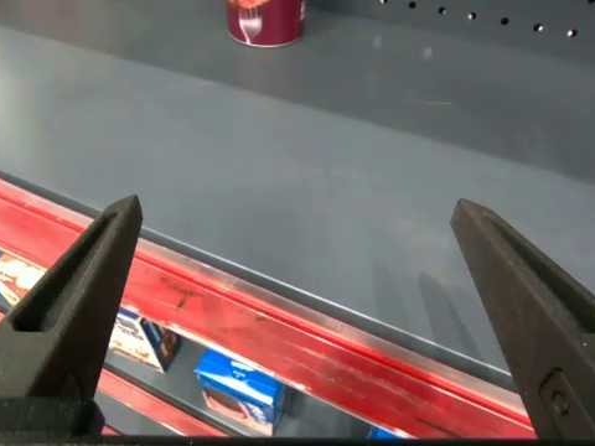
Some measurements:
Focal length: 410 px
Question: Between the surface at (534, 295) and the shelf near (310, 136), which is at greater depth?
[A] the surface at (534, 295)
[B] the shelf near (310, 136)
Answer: B

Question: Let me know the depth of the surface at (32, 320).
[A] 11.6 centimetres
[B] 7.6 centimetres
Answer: B

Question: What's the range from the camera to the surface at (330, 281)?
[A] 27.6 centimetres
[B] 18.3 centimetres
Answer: B

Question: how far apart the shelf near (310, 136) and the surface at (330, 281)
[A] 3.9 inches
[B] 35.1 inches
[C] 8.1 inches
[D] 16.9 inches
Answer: A

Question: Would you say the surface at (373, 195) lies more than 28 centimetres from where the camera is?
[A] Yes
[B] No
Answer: B

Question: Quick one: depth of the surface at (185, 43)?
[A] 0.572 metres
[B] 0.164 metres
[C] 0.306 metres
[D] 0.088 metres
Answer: C

